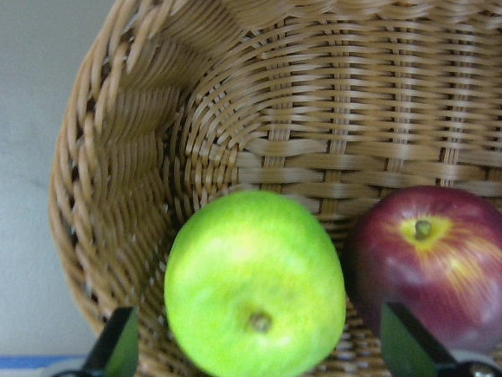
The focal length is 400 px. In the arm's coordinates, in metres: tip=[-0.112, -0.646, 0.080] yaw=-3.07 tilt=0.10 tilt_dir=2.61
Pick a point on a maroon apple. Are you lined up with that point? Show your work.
Maroon apple: at (424, 250)
Going straight down, the gripper lands at: (256, 313)
Gap right in the image ≈ 0.075 m
Gap up in the image ≈ 0.019 m
Image right, in the arm's axes = (cos(yaw), sin(yaw)) = (cos(-3.07), sin(-3.07)) = (-0.997, -0.072)
Image up, in the arm's axes = (-sin(yaw), cos(yaw)) = (0.072, -0.997)
Move = gap right · image right + gap up · image up = 0.075 · (-0.997, -0.072) + 0.019 · (0.072, -0.997) = (-0.073, -0.024) m
Target = tip + move = (-0.112, -0.646) + (-0.073, -0.024) = (-0.185, -0.670) m
Length of the move = √((-0.073)² + (-0.024)²) = 0.077 m
Lined up (within 0.02 m)? 0.077 ≥ 0.02, so no
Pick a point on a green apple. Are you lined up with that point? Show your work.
Green apple: at (254, 294)
Going straight down, the gripper lands at: (256, 313)
Gap right in the image ≈ 0.000 m
Gap up in the image ≈ 0.008 m
Image right, in the arm's axes = (cos(yaw), sin(yaw)) = (cos(-3.07), sin(-3.07)) = (-0.997, -0.072)
Image up, in the arm's axes = (-sin(yaw), cos(yaw)) = (0.072, -0.997)
Move = gap right · image right + gap up · image up = 0.000 · (-0.997, -0.072) + 0.008 · (0.072, -0.997) = (0.001, -0.008) m
Target = tip + move = (-0.112, -0.646) + (0.001, -0.008) = (-0.111, -0.654) m
Length of the move = √(0.001² + (-0.008)²) = 0.008 m
Lined up (within 0.02 m)? 0.008 < 0.02, so yes
